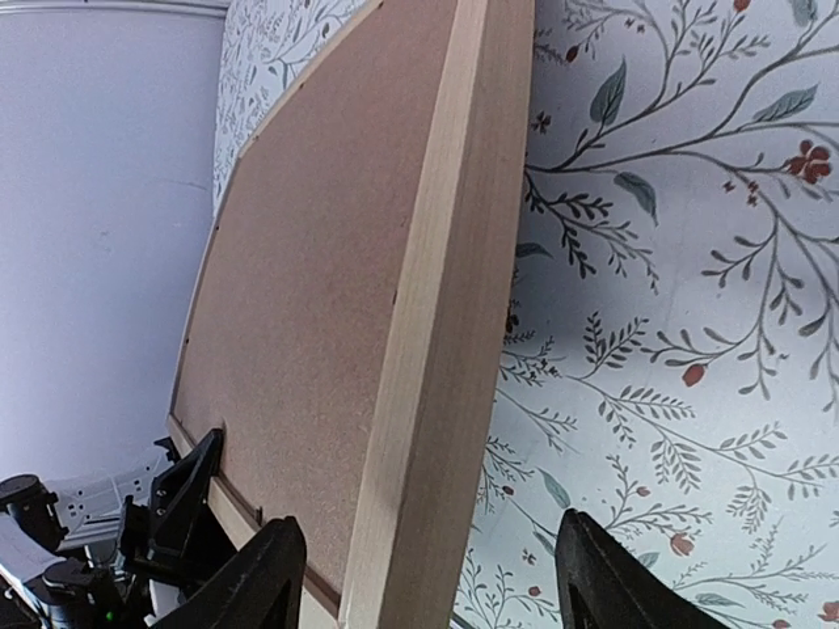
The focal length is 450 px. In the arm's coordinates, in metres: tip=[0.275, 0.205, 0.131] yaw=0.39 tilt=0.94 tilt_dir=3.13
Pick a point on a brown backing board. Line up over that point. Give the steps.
Brown backing board: at (292, 307)
Going straight down, the gripper lands at: (428, 541)
Offset right in the image ≈ -0.118 m
Offset up in the image ≈ 0.044 m
Image right, in the arm's axes = (cos(yaw), sin(yaw)) = (cos(0.39), sin(0.39)) = (0.925, 0.380)
Image up, in the arm's axes = (-sin(yaw), cos(yaw)) = (-0.380, 0.925)
Move = offset right × image right + offset up × image up = -0.118 × (0.925, 0.380) + 0.044 × (-0.380, 0.925) = (-0.126, -0.004) m
New position = tip + move = (0.275, 0.205) + (-0.126, -0.004) = (0.149, 0.201) m
Length of the move = √((-0.126)² + (-0.004)²) = 0.126 m
Already lined up (within 0.02 m)? 0.126 ≥ 0.02, so no
